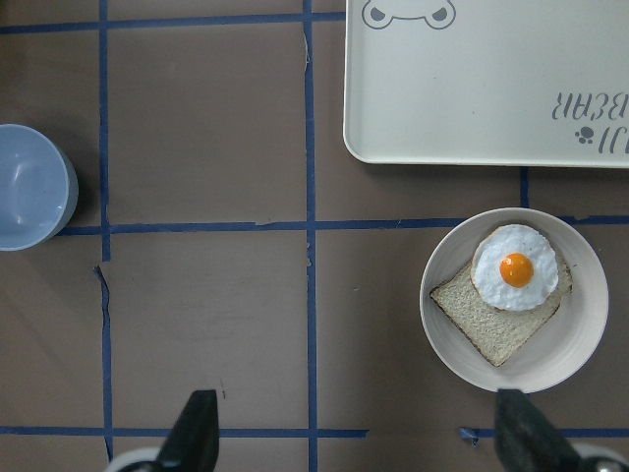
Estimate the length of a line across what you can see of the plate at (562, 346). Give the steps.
True size ≈ 19.9 cm
Edges: (420, 299), (607, 299)
Apparent size = 607 - 420 = 187 px
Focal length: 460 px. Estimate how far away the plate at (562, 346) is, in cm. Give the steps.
Depth = focal length · true size / apparent size = 460 · 19.9 / 187 = 49.0 cm
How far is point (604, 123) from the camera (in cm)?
50.7
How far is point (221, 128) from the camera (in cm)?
52.7
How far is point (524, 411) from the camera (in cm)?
12.8
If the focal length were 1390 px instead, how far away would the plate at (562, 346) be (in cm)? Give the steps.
Depth = focal length · true size / apparent size = 1390 · 19.9 / 187 = 147.9 cm
